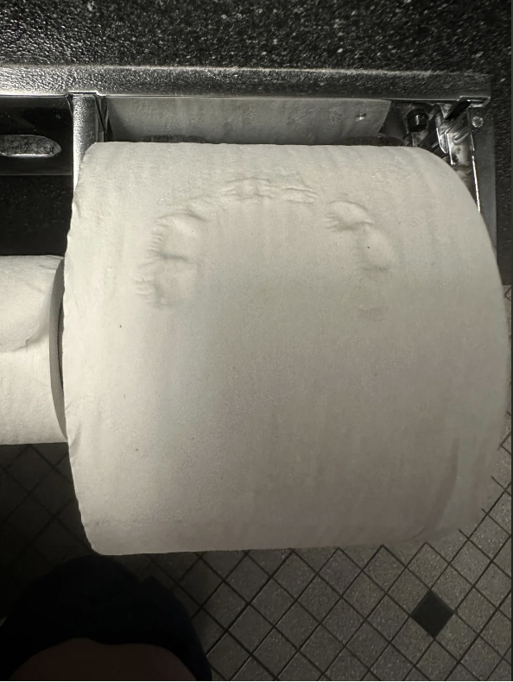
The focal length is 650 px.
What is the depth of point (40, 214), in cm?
67.5
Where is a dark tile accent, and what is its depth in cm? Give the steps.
Position in the image: (432, 614)
Edges: (429, 590), (434, 636)
Size in the image = sqrt((434 - 429)**2 + (636 - 590)**2) = 46 px
Real size ~ 6.5 cm
Depth = focal length * real size / size in the image = 650 * 6.5 / 46 = 91.8 cm
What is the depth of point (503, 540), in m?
0.951
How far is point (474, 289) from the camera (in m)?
0.392
